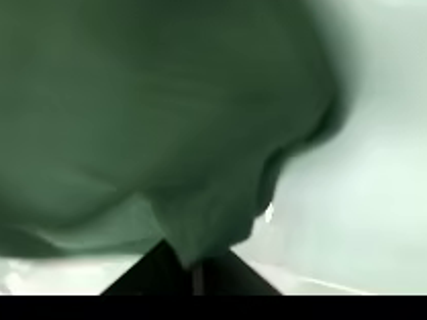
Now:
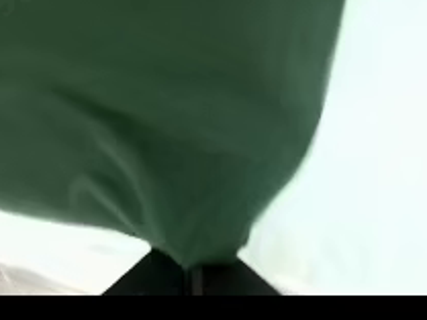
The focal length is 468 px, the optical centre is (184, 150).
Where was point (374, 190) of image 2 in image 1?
out of view
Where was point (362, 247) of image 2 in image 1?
out of view
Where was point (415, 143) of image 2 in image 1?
out of view
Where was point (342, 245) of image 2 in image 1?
out of view
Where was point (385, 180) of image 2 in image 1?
out of view
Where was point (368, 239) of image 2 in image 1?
out of view
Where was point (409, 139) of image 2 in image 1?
out of view
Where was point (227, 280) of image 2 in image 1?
on the gripper
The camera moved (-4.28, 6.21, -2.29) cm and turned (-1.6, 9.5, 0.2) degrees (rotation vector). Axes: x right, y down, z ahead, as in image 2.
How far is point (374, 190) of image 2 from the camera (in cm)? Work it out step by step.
Same point in image 1: out of view, so can't triangulate
Depth by eye ~ 22.9 cm
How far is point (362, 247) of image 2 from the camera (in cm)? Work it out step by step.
Same point in image 1: out of view, so can't triangulate
Depth by eye ~ 25.2 cm
